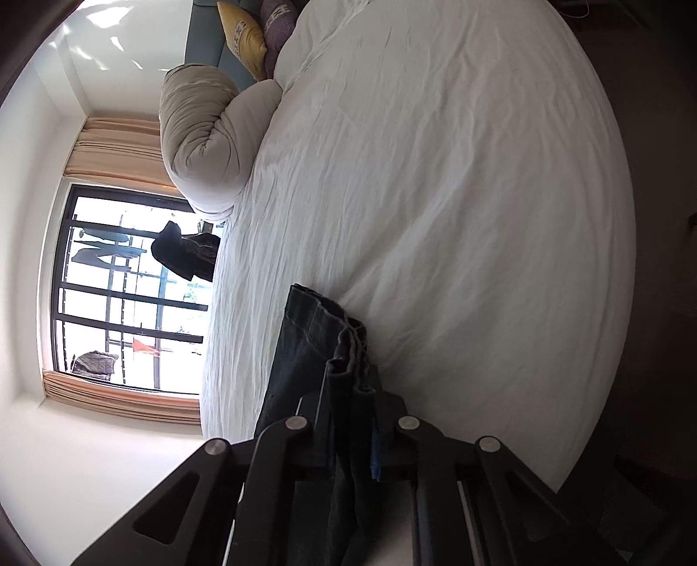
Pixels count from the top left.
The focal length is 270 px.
### Work out how far point 492,236 is from the camera's viewpoint. Answer in inches. Roughly is fine. Tell me briefly.
Roughly 4 inches.

### For this image, determine the depth of point 284,203. Answer in inches. Roughly is fine. Tell me briefly.
The camera is 14 inches from point 284,203.

### Estimate the real-world distance between point 168,468 and point 284,203. Answer in inches. Roughly is fine. Tell me briefly.
Roughly 76 inches in a straight line.

### More than 10 inches between the camera and point 234,354? Reply YES or NO.
YES

### How far does point 168,468 lie from the point of view of this shot, in inches? Roughly is fine. Tell me briefly.
Maybe 50 inches.

### Estimate depth: point 418,161. Answer in inches. Roughly is fine. Tell me briefly.
6 inches or so.

### Which one is closer up, point 322,198 or point 271,169? Tell me briefly.
It's point 322,198.

